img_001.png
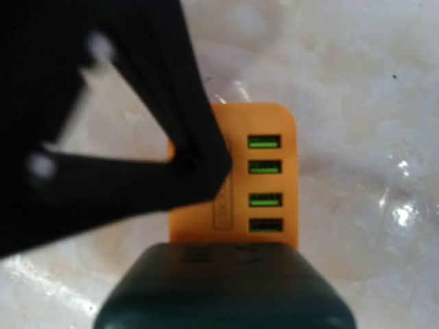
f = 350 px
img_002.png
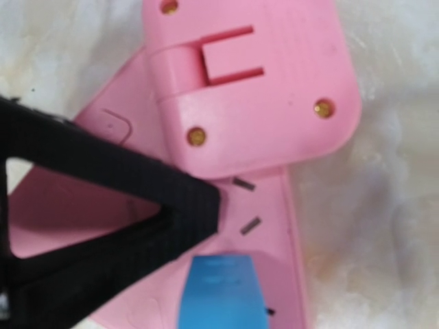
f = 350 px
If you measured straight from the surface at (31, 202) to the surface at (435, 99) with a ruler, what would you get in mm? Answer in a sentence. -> As the crow flies, the surface at (31, 202) to the surface at (435, 99) is 155 mm.
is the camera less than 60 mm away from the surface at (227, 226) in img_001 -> No
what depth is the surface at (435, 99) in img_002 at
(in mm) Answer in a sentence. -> Judging by eye, the surface at (435, 99) in img_002 is 118 mm from the camera.
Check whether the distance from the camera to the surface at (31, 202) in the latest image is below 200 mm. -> Yes
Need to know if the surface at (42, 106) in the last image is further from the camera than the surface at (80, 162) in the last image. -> Yes
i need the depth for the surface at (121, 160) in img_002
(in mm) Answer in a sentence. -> The distance between the lens and the surface at (121, 160) in img_002 is 81 mm.
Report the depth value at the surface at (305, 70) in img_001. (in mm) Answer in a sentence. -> Along the camera's viewing axis, the surface at (305, 70) in img_001 is 167 mm out.
